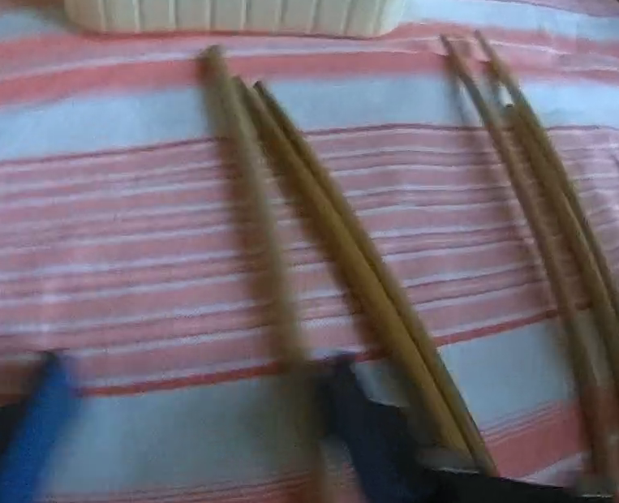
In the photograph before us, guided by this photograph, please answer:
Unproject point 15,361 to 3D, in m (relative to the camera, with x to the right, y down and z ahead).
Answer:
(-0.074, 0.030, 0.111)

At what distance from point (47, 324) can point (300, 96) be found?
0.396 feet

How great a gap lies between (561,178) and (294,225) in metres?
0.117

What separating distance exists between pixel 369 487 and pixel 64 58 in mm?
186

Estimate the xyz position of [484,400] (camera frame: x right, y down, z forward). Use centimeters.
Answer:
(5.1, 4.1, 13.2)

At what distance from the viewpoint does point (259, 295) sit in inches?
5.35

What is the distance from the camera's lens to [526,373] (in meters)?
0.139

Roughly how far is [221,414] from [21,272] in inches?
2.72

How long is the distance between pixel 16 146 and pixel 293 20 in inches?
4.92

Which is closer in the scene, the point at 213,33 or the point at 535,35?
the point at 213,33

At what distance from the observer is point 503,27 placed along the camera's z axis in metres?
0.250

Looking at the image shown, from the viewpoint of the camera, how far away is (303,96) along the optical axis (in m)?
0.183

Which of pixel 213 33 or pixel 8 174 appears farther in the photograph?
pixel 213 33

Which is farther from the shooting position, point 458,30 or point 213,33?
point 458,30

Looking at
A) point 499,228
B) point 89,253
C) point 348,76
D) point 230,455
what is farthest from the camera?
point 348,76

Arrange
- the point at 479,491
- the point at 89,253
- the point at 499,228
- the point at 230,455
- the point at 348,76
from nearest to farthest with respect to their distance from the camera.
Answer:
1. the point at 479,491
2. the point at 230,455
3. the point at 89,253
4. the point at 499,228
5. the point at 348,76

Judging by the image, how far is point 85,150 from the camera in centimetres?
15.1

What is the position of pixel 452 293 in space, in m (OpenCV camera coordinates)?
(0.044, 0.013, 0.149)

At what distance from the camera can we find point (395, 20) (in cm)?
21.5

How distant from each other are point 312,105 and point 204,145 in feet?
0.149

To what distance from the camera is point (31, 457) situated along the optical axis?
7.6 centimetres

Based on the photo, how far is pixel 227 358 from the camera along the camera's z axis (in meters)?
0.125

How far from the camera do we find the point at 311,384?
125 mm
